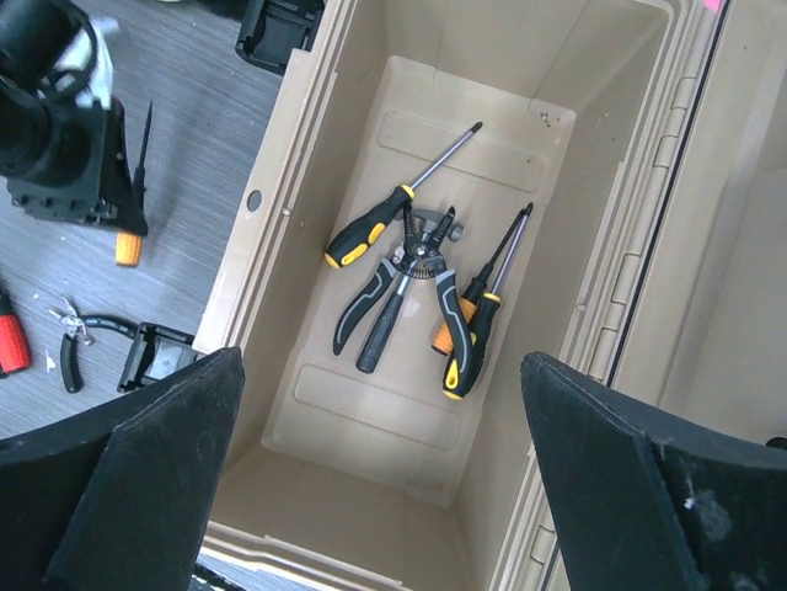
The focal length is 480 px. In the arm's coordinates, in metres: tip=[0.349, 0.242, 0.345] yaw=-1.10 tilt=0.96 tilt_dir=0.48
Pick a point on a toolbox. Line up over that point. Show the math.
Toolbox: pixel (308, 136)
Spot straight below the gripper: (388, 348)
Gap right in the image ~ -0.052 m
Gap up in the image ~ 0.140 m
Image right, in the arm's axes = (cos(yaw), sin(yaw)) = (cos(-1.10), sin(-1.10)) = (0.454, -0.891)
Image up, in the arm's axes = (-sin(yaw), cos(yaw)) = (0.891, 0.454)
Move = gap right * image right + gap up * image up = -0.052 * (0.454, -0.891) + 0.140 * (0.891, 0.454) = (0.101, 0.110) m
New position = tip + move = (0.349, 0.242) + (0.101, 0.110) = (0.450, 0.352) m
Distance to move = sqrt(0.101**2 + 0.110**2) = 0.149 m
Lined up to begin with (within 0.02 m)? 0.149 >= 0.02, so no
